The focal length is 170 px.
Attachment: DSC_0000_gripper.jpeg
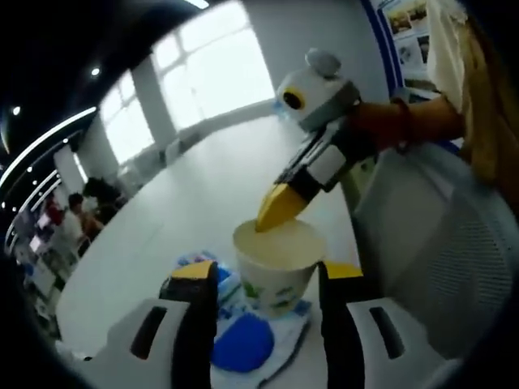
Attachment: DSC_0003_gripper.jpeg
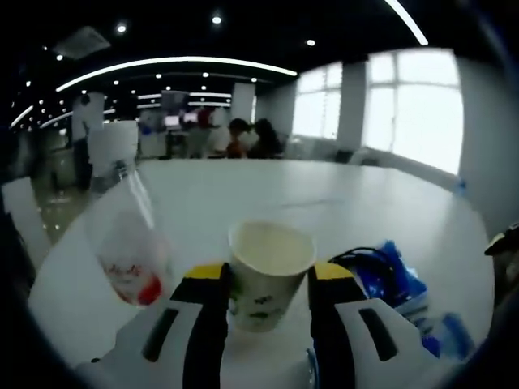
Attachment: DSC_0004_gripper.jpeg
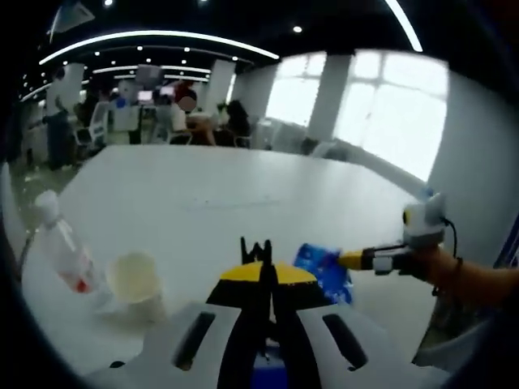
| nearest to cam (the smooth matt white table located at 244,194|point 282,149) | the smooth matt white table located at 244,194 |
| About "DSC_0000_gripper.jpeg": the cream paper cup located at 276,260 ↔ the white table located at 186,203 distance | 22.1 inches |
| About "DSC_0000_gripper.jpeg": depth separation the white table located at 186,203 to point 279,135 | 15.8 inches |
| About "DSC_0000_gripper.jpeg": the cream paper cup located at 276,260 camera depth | 4.3 inches |
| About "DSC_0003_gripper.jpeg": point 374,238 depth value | 11.5 inches |
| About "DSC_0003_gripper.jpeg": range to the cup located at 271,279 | 3.3 inches |
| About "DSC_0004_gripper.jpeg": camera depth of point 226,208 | 17.2 inches |
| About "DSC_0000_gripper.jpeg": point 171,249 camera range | 15.2 inches |
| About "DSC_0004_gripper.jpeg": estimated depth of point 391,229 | 21.5 inches |
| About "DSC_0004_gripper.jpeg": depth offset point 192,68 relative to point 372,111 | 84.3 inches |
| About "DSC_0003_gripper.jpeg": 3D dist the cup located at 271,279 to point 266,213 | 11.0 inches |
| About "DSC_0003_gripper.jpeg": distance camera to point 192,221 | 11.9 inches |
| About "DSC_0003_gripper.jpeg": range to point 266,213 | 14.2 inches |
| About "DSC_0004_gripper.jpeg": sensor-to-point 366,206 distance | 27.5 inches |
